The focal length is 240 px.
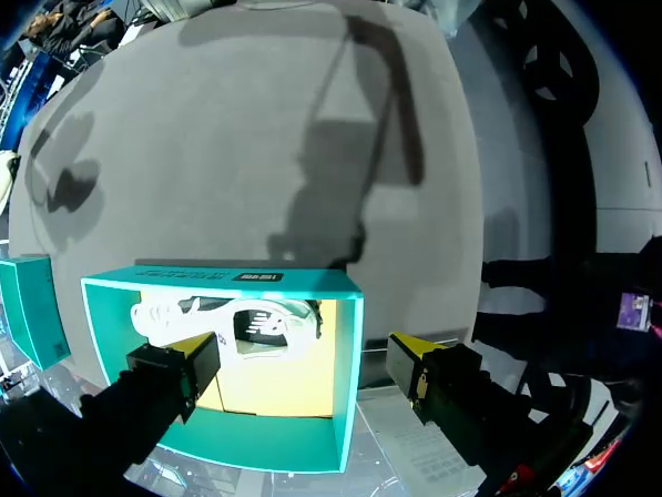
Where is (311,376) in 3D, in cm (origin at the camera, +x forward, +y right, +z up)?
(35.5, -3.1, -21.7)

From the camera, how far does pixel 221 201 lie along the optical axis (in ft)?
1.070

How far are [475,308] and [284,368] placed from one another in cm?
37.1

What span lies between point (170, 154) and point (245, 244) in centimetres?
21.5

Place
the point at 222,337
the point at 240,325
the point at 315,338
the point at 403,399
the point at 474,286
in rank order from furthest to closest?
the point at 474,286, the point at 403,399, the point at 240,325, the point at 315,338, the point at 222,337

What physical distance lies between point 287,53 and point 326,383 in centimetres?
59.4

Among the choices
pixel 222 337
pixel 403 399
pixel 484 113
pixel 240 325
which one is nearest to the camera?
pixel 222 337

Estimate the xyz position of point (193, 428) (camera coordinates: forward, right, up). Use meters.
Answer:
(0.274, -0.241, -0.327)

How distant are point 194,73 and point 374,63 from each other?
341 mm

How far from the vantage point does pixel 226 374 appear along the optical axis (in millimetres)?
340

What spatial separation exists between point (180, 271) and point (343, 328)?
241 mm

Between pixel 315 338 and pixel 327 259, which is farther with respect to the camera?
pixel 327 259

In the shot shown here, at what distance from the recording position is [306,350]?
24.9 centimetres

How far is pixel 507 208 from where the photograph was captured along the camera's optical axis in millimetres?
1208

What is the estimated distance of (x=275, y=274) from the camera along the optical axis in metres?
0.291

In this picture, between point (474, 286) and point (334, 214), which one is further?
point (474, 286)

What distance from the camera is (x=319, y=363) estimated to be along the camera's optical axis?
35.6cm

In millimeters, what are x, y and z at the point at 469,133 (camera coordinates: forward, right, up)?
(359, 274, 222)

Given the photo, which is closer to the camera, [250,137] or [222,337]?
[222,337]

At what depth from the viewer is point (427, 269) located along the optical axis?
36.7 cm

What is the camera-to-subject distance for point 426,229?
36.1 cm

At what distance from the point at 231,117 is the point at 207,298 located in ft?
0.938

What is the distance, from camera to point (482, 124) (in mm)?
1158
